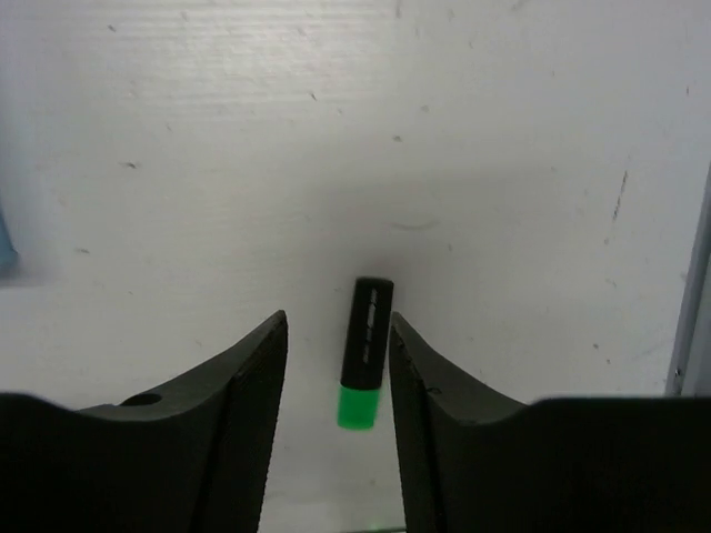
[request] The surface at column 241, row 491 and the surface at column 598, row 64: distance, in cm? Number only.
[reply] 27.0
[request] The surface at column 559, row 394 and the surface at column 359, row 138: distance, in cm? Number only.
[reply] 22.8
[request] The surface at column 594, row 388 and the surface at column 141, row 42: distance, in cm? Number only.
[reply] 36.0
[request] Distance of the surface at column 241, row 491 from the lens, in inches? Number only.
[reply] 3.5
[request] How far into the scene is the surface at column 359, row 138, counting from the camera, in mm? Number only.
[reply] 246
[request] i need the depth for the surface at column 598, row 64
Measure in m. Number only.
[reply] 0.238
